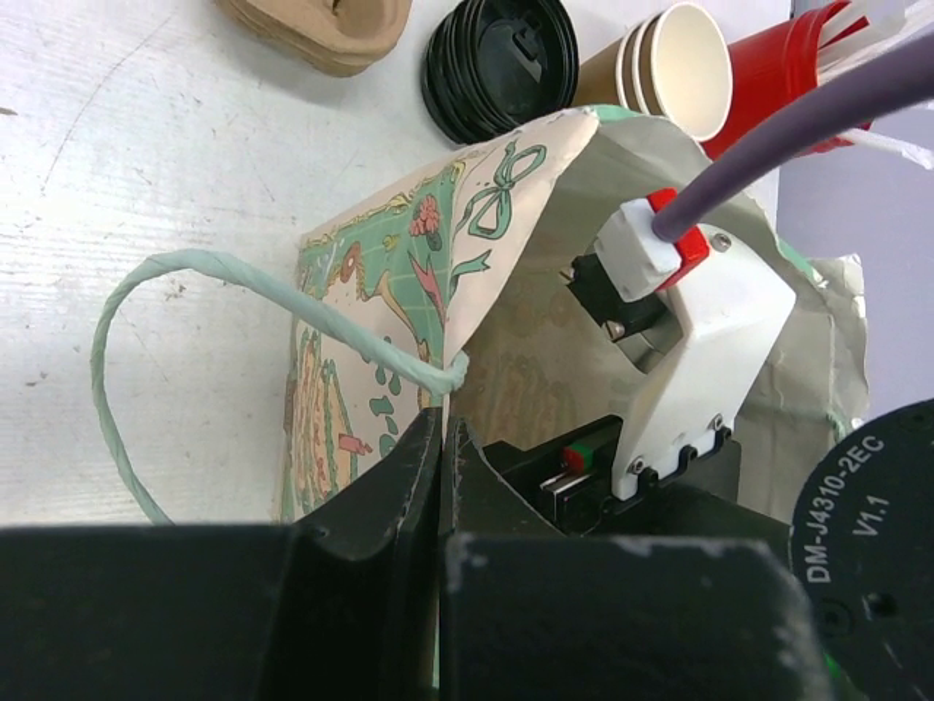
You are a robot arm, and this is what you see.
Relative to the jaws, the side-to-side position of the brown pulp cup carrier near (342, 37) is 6 centimeters to the left.
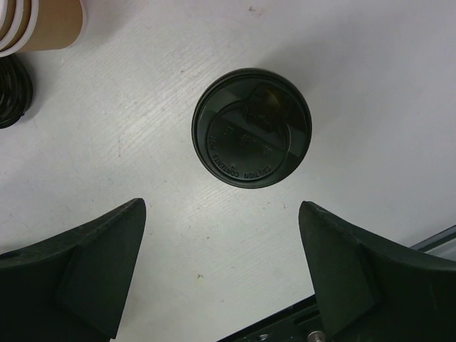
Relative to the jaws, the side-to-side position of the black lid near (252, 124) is 2 centimeters to the right.
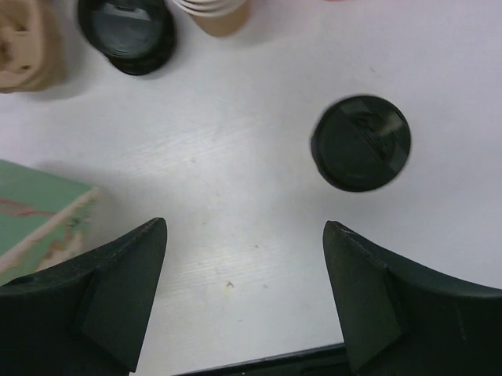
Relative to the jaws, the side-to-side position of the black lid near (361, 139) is 10 centimeters to the right.
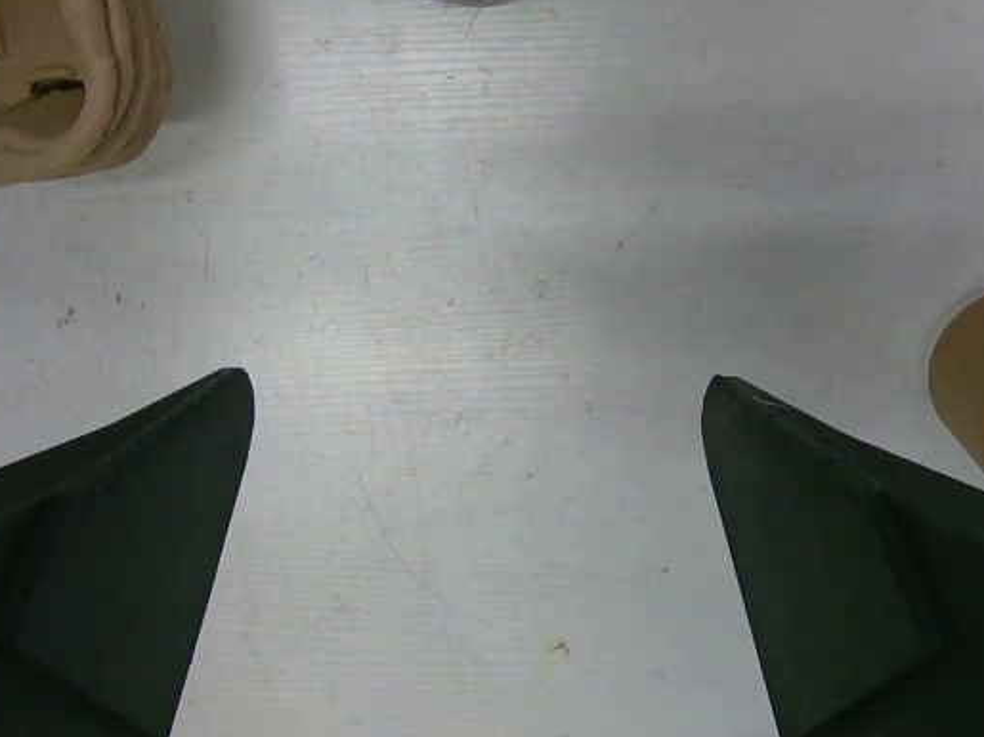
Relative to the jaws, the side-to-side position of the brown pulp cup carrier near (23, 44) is 16 centimeters to the left.
